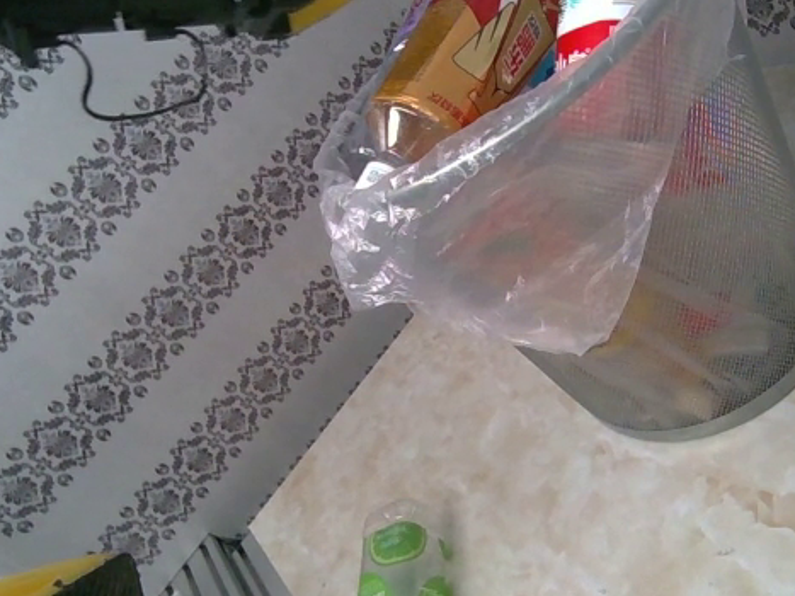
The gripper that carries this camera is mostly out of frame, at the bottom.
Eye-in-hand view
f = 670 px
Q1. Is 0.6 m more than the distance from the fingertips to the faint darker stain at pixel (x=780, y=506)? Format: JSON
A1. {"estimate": true}

